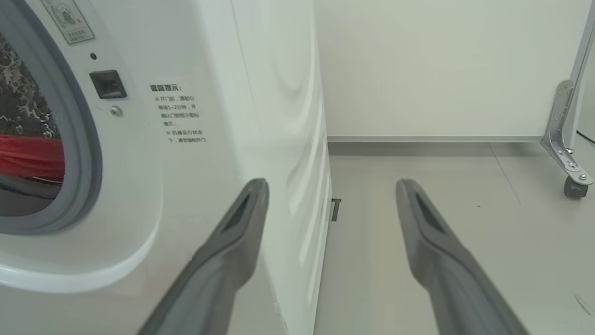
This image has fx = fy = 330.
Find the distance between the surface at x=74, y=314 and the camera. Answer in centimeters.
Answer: 42.8 centimetres.
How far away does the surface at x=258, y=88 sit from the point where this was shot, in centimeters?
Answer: It's 28.5 centimetres away.
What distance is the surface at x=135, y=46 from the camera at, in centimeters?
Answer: Maybe 20.9 centimetres.
